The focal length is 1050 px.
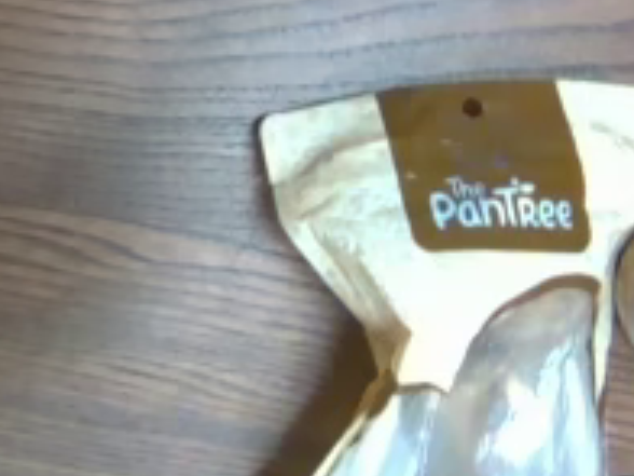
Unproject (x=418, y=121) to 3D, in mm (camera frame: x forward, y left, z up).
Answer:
(396, -35, 43)

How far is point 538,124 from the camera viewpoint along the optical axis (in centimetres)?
40.7

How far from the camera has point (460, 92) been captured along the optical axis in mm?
407

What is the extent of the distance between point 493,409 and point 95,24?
0.654ft

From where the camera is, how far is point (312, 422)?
1.394 ft

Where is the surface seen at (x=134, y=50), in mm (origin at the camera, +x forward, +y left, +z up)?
(396, 70, 72)

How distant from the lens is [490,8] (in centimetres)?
42.3

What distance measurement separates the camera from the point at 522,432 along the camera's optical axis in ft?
1.31

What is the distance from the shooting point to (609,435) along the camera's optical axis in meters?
0.45

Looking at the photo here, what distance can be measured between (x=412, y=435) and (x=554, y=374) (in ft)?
0.19

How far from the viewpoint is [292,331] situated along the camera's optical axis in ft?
1.38

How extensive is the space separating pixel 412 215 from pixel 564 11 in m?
0.11

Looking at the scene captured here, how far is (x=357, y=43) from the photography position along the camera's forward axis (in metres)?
0.41

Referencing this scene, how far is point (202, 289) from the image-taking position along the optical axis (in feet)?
1.35

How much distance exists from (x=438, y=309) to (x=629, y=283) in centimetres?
8.3

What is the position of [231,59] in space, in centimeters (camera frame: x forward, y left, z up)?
(40.4, 3.4, 6.8)

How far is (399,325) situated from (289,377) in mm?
68
